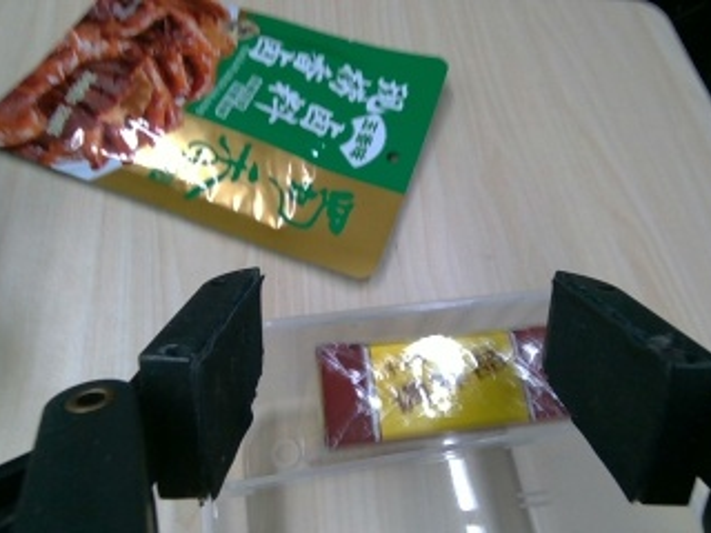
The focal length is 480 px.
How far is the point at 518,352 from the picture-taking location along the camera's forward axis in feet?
0.358

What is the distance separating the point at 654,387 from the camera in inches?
2.65

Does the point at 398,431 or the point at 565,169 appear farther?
the point at 565,169

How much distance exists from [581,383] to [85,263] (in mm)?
234

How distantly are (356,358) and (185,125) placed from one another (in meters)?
0.212

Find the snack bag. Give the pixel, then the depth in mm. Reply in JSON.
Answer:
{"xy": [221, 109], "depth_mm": 276}

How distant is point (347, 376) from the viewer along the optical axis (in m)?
0.107

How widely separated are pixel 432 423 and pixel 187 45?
28.0cm

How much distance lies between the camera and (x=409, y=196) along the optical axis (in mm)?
284

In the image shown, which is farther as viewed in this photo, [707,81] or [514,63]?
[707,81]

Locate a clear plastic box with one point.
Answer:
(376, 323)

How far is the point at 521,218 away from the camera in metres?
0.288

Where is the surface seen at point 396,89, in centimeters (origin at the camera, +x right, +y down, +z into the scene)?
(2.6, -11.0, 30.2)

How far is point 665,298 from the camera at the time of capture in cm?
27.9

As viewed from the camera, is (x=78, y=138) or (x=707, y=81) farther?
(x=707, y=81)

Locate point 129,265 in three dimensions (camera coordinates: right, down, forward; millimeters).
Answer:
(-113, -1, 242)

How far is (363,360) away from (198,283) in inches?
6.20

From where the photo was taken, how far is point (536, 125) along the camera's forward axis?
324 millimetres

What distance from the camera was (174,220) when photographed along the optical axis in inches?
10.07
